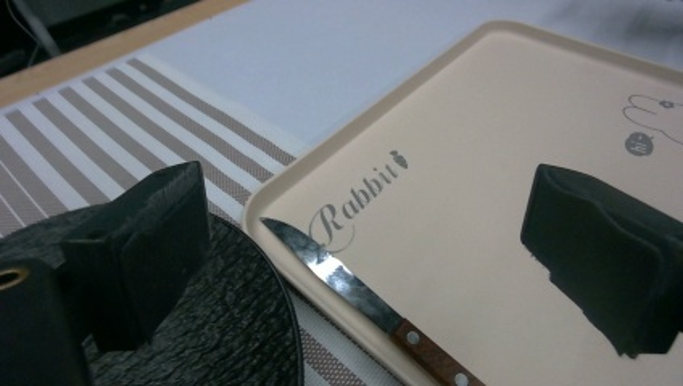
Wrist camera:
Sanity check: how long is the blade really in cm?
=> 9.8
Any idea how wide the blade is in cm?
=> 1.6
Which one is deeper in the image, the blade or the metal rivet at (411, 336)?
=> blade
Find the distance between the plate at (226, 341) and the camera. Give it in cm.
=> 16.9
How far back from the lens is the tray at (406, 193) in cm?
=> 24.2
